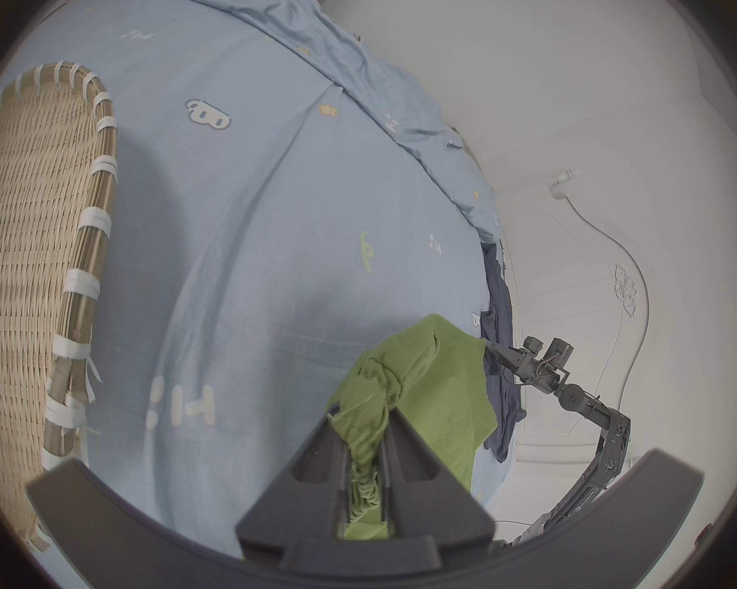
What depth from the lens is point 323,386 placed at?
174 millimetres

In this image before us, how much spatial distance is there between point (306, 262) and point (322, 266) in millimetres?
18

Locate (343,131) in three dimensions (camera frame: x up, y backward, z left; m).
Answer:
(0.248, -0.270, 0.037)

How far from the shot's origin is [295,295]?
0.174m

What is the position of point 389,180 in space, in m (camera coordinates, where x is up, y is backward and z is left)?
(0.193, -0.330, -0.035)

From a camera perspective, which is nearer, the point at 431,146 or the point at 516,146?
the point at 431,146

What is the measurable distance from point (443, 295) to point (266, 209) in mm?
318

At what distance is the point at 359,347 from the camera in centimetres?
21.3

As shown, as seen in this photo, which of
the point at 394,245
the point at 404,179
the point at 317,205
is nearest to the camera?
the point at 317,205

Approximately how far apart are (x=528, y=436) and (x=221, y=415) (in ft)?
3.574

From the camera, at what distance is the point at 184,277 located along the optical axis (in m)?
0.112

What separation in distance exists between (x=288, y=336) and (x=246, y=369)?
4.2cm

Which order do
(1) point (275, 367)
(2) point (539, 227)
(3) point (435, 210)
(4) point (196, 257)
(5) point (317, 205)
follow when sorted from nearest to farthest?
(4) point (196, 257) < (1) point (275, 367) < (5) point (317, 205) < (3) point (435, 210) < (2) point (539, 227)

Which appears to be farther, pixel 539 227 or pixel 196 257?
pixel 539 227

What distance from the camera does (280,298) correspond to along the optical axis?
16.2 centimetres

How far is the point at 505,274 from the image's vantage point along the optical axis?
977 mm

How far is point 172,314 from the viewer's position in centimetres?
10.2

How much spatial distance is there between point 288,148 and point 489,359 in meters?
0.576

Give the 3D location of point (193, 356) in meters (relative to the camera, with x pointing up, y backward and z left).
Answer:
(-0.040, -0.107, 0.111)

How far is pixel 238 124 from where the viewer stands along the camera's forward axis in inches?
6.03

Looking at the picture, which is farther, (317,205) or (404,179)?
(404,179)

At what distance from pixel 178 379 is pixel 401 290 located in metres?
0.256

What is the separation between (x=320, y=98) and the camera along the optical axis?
250 mm
